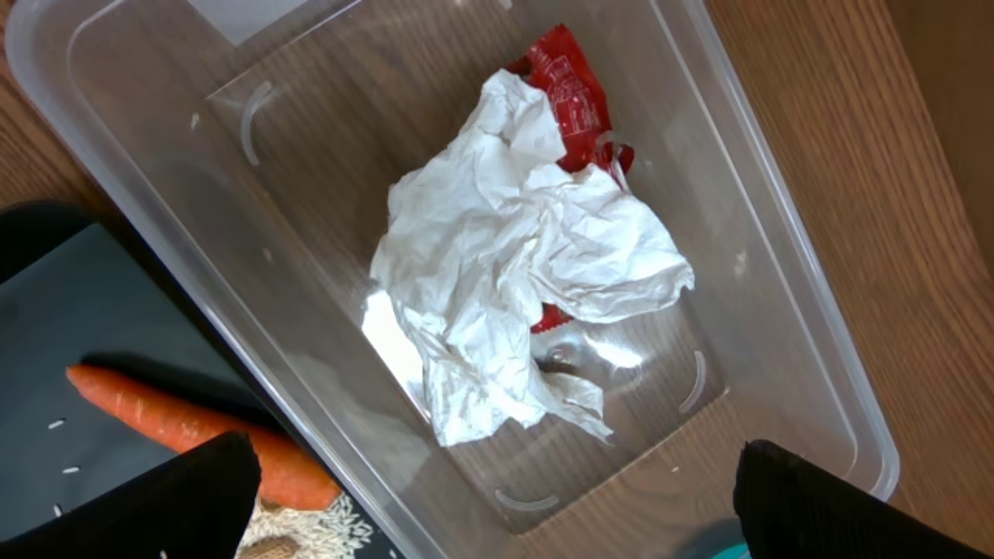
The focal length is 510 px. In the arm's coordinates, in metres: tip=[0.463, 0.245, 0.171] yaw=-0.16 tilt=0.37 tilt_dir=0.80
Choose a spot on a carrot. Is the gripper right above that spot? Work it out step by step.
Carrot: at (174, 421)
Spot straight below the gripper: (433, 309)
Offset right in the image ≈ -0.116 m
Offset up in the image ≈ -0.052 m
Image right, in the arm's axes = (cos(yaw), sin(yaw)) = (cos(-0.16), sin(-0.16)) = (0.987, -0.159)
Image up, in the arm's axes = (-sin(yaw), cos(yaw)) = (0.159, 0.987)
Move = offset right * image right + offset up * image up = -0.116 * (0.987, -0.159) + (-0.052) * (0.159, 0.987) = (-0.123, -0.033) m
Target = tip + move = (0.463, 0.245) + (-0.123, -0.033) = (0.340, 0.212) m
Distance to move = sqrt((-0.123)^2 + (-0.033)^2) = 0.127 m
Lined up (within 0.02 m)? 0.127 >= 0.02, so no
